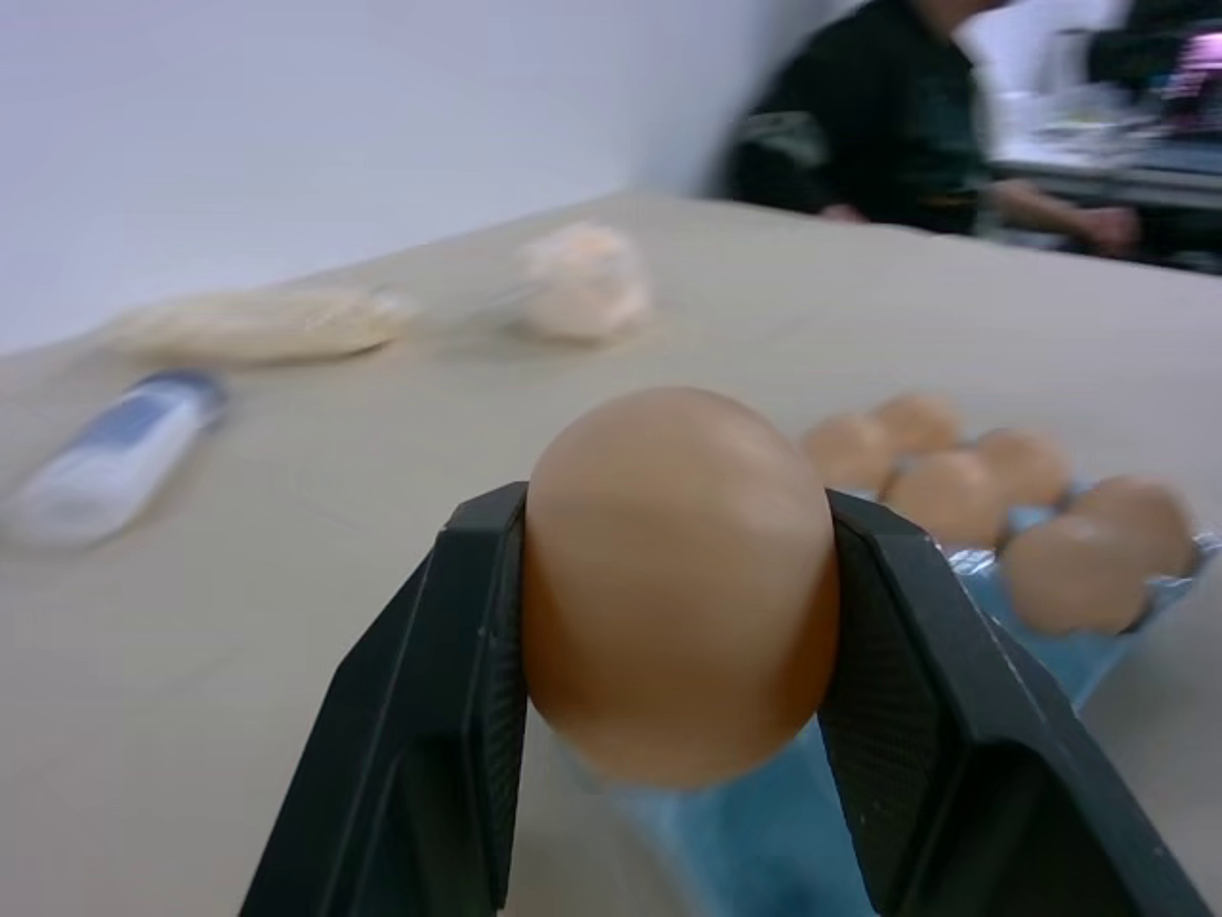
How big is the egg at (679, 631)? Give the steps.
Real span ≈ 4.7 cm
Opposite edges: (679, 388), (679, 788)
Span in pixels = 788 − 388 = 400 px
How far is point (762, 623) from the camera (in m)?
0.08
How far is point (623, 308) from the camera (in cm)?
52.9
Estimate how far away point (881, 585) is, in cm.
7.4
